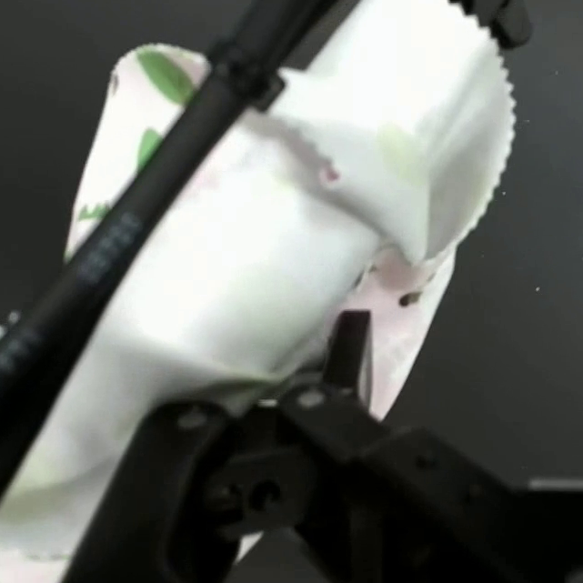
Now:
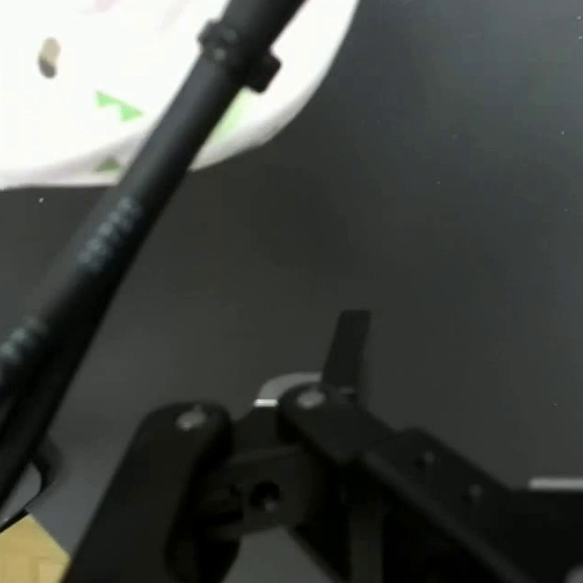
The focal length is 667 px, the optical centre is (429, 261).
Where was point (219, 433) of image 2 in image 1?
on the gripper
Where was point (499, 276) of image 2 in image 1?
[457, 382]
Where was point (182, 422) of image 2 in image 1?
on the gripper
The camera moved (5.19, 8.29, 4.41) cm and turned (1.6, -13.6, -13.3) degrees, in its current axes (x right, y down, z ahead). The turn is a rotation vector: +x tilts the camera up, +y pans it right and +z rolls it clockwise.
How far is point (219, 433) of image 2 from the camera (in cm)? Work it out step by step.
Same point in image 1: it moves with the camera, so can't triangulate
Depth ≈ 10.4 cm
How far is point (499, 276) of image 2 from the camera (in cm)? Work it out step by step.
Same point in image 1: (457, 382)
Lens distortion: small
With the camera's turn undone = (457, 382) rotated by (-1.6, 13.6, 13.3) degrees = (587, 428)
Disparity in y = 428 - 276 = 152 px
Pixels from centre = 428 - 261 = 167 px
Depth = (focal length · move down - pixels from centre · move ahead) / disparity = (667 · 8.29 - 167 · 4.41) / 152 = (5529.43 - 736.47) / 152 = 4792.96 / 152 = 31.5 cm
